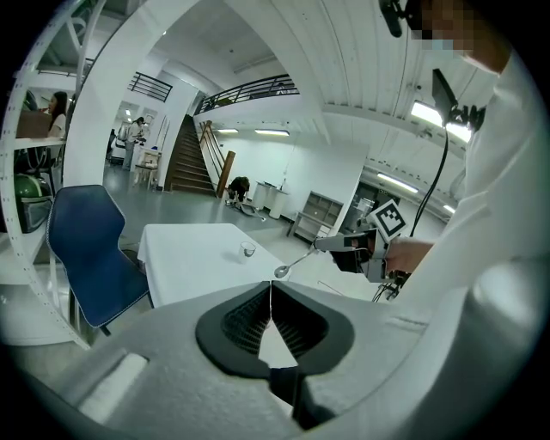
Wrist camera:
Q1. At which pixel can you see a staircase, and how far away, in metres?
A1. (185, 158), 3.2 meters

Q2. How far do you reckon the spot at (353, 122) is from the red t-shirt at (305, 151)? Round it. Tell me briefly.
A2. I'd need a view that shows the red t-shirt, and this one doesn't.

